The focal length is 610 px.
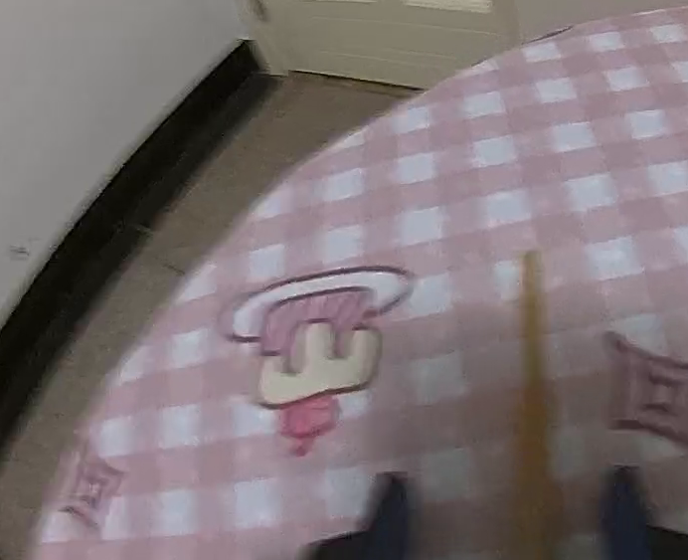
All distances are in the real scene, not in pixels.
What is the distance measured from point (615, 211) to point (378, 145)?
8.1cm

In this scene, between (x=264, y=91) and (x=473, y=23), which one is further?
(x=264, y=91)

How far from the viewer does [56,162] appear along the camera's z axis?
1282 millimetres

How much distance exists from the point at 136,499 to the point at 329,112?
135.6 cm

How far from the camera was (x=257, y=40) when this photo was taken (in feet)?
5.09

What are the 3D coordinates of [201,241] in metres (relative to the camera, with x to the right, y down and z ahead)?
(-0.313, -0.086, 1.317)

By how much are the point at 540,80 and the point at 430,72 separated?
1.19 m

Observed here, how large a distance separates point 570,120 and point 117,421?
16.5 centimetres

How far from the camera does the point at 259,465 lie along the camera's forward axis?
147 mm

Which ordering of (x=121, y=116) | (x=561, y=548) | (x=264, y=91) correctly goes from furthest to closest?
(x=264, y=91) > (x=121, y=116) > (x=561, y=548)

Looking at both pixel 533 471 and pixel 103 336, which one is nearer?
pixel 533 471

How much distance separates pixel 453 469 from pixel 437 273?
54mm

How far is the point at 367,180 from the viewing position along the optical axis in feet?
0.63

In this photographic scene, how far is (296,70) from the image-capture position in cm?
157.0

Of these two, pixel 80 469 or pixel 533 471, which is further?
pixel 80 469

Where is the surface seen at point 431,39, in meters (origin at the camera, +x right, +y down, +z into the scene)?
(0.163, -0.509, 1.225)

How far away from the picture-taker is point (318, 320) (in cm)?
16.6

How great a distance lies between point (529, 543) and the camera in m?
0.11

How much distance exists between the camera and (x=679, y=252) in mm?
139

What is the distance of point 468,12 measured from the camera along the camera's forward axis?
111.1cm

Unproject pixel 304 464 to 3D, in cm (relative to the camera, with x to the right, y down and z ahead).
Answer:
(-1.1, 4.3, 14.3)

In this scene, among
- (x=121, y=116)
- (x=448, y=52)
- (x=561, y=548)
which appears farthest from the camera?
(x=121, y=116)

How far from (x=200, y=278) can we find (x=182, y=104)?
1416 millimetres
